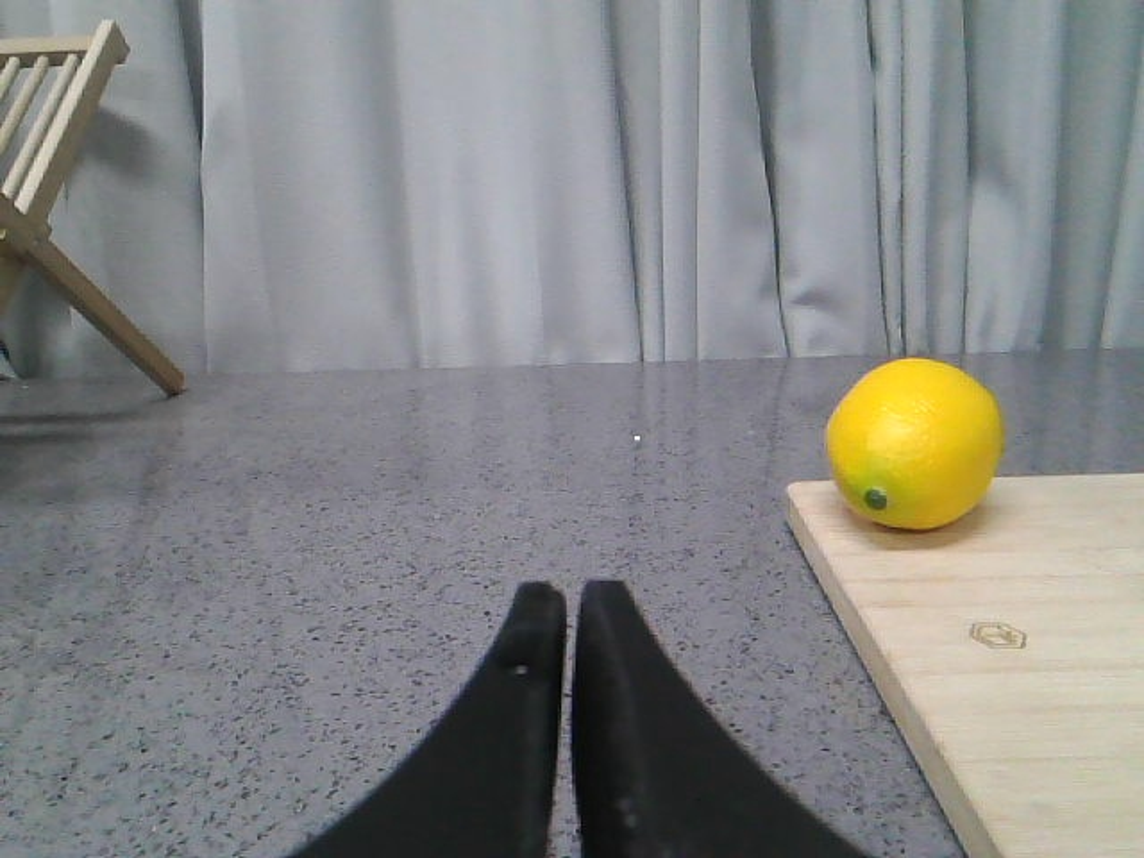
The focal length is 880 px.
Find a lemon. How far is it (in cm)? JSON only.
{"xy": [912, 442], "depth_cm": 34.6}
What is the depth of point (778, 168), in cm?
72.7
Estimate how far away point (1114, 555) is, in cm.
34.8
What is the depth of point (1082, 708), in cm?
25.6
